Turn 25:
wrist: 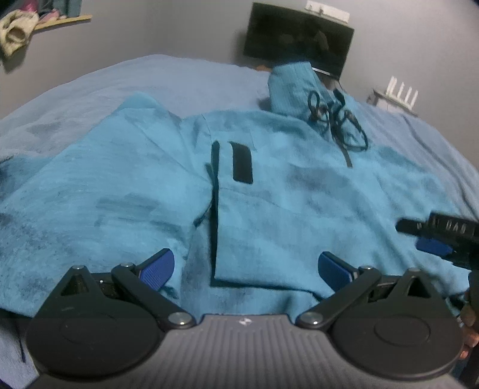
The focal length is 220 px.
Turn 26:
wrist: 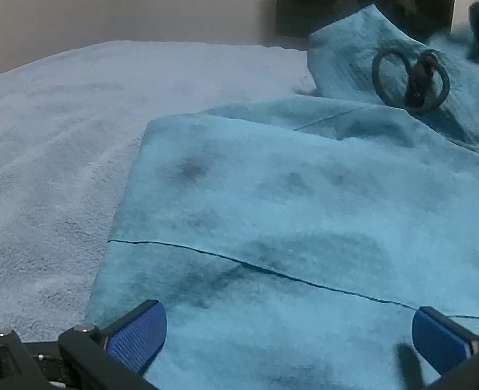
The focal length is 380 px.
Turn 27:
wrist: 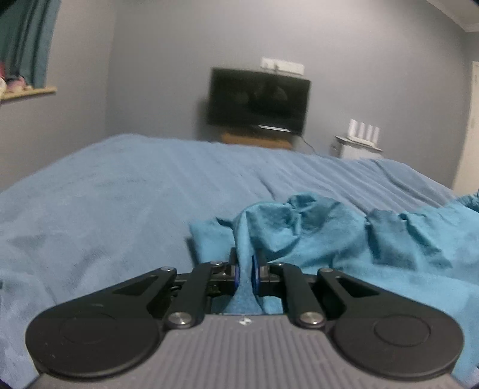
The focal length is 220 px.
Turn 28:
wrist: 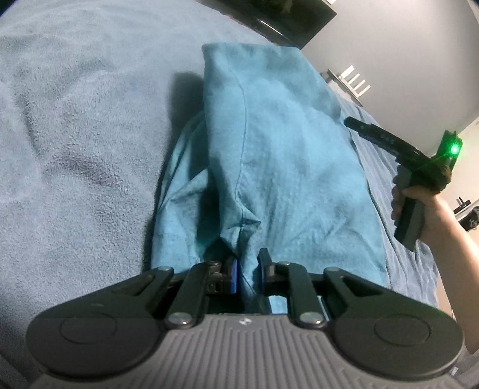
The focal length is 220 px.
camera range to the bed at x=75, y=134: 16.0 cm
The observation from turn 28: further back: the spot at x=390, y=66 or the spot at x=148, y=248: The spot at x=390, y=66
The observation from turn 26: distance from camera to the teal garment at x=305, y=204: 20.1 cm
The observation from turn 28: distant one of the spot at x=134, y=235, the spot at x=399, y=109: The spot at x=399, y=109
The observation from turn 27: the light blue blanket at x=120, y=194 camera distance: 39.5 cm
